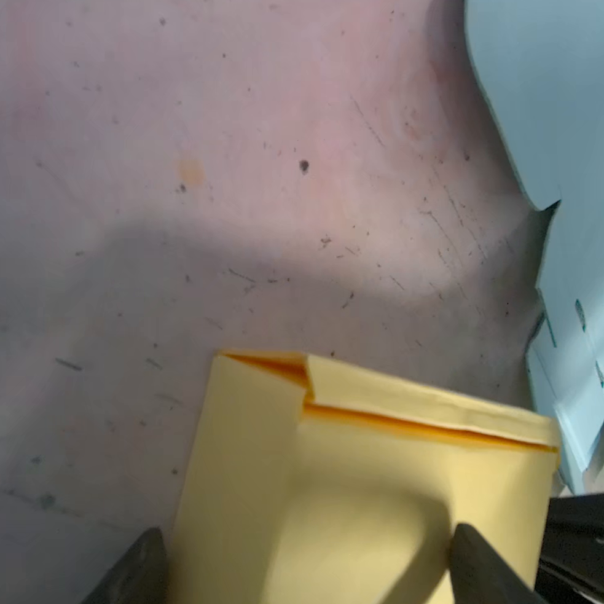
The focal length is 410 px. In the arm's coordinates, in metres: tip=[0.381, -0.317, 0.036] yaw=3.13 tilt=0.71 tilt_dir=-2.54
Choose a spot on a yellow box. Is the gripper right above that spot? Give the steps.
Yellow box: at (343, 463)
Going straight down, the gripper lands at: (301, 546)
Gap right in the image: about -0.003 m
Gap up in the image: about 0.026 m
Image right, in the arm's axes = (cos(yaw), sin(yaw)) = (cos(3.13), sin(3.13)) = (-1.000, 0.012)
Image up, in the arm's axes = (-sin(yaw), cos(yaw)) = (-0.012, -1.000)
Move = gap right * image right + gap up * image up = -0.003 * (-1.000, 0.012) + 0.026 * (-0.012, -1.000) = (0.003, -0.026) m
New position = tip + move = (0.381, -0.317) + (0.003, -0.026) = (0.384, -0.343) m
Distance to move = sqrt(0.003^2 + (-0.026)^2) = 0.026 m
Lined up (within 0.02 m)? 0.026 >= 0.02, so no
